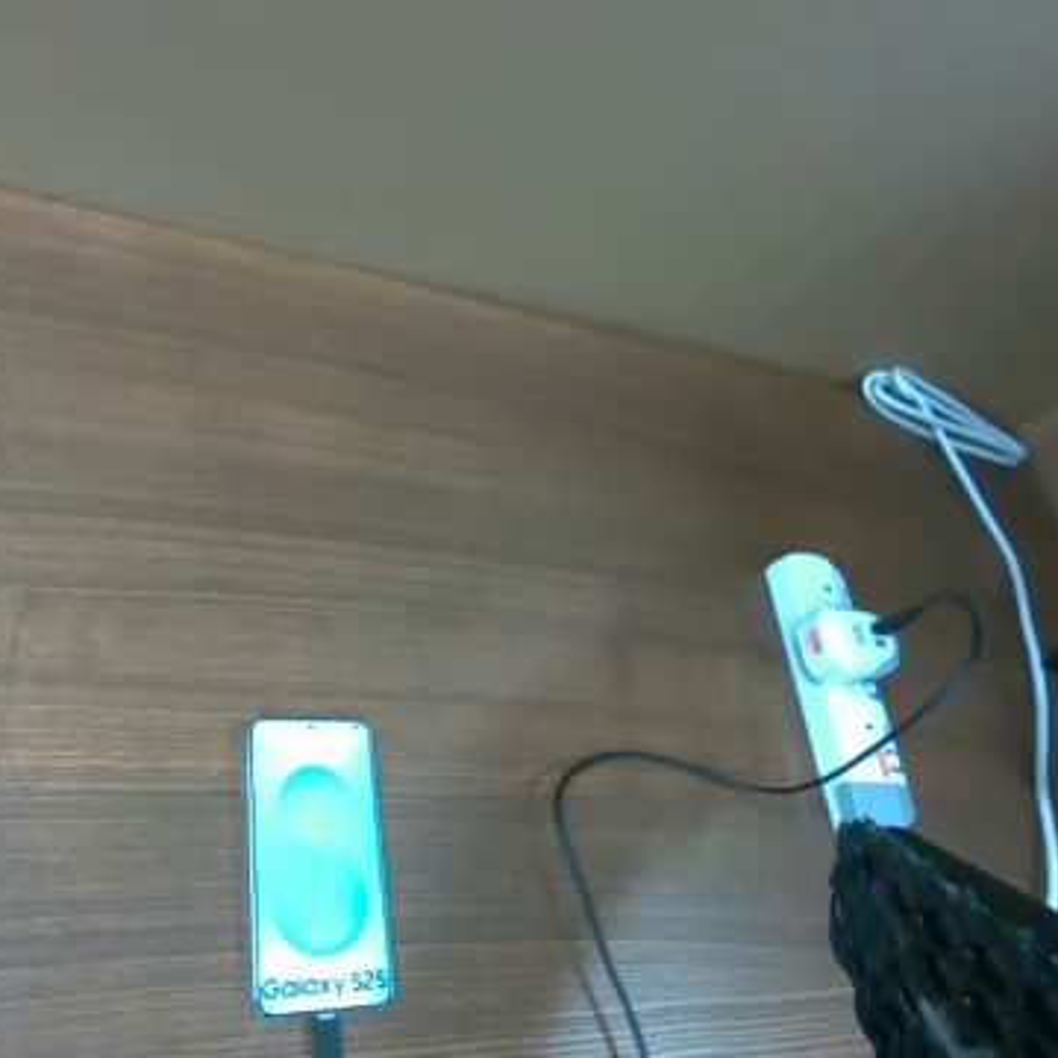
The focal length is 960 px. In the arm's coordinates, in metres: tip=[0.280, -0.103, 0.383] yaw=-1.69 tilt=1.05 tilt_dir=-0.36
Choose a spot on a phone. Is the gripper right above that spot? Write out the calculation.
Phone: at (318, 847)
Spot straight below the gripper: (49, 1046)
Offset right in the image ≈ 0.116 m
Offset up in the image ≈ 0.094 m
Image right, in the arm's axes = (cos(yaw), sin(yaw)) = (cos(-1.69), sin(-1.69)) = (-0.119, -0.993)
Image up, in the arm's axes = (-sin(yaw), cos(yaw)) = (0.993, -0.119)
Move = offset right × image right + offset up × image up = 0.116 × (-0.119, -0.993) + 0.094 × (0.993, -0.119) = (0.080, -0.126) m
Goal = tip + move = (0.280, -0.103) + (0.080, -0.126) = (0.360, -0.229) m
Distance to move = √(0.080² + (-0.126)²) = 0.149 m
Lined up (within 0.02 m)? 0.149 ≥ 0.02, so no
